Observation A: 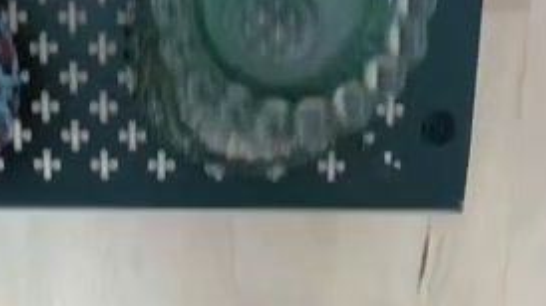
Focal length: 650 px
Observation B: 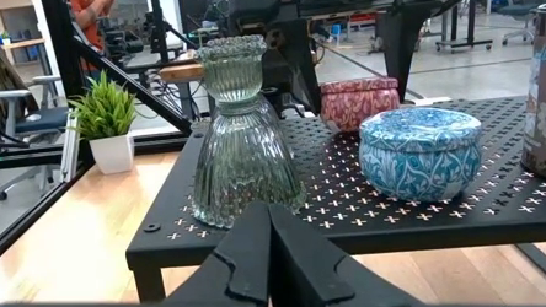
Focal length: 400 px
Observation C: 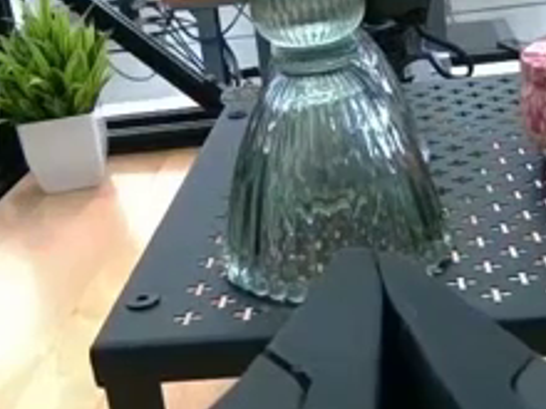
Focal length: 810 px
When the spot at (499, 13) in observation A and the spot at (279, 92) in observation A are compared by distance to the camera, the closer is the spot at (279, 92) in observation A.
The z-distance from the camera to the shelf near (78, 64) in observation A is 7 inches.
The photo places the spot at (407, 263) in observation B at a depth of 15 inches.
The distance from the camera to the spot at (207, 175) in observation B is 8 inches.
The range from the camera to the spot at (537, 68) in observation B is 9 inches.
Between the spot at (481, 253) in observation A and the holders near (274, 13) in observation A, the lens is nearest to the holders near (274, 13) in observation A.
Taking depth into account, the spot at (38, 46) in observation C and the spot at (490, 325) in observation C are 25 inches apart.
